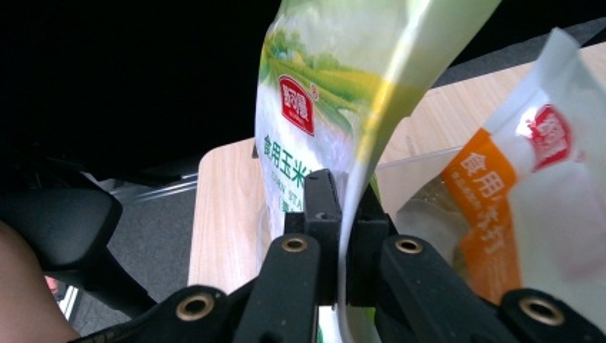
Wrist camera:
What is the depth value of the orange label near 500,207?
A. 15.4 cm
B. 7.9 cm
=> A.
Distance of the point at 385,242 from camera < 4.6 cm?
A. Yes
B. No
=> B.
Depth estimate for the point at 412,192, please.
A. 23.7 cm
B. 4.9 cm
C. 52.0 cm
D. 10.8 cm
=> A.
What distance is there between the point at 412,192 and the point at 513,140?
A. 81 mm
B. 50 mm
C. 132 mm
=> A.
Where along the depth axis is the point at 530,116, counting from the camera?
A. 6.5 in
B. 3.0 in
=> A.
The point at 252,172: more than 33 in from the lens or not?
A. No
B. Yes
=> A.
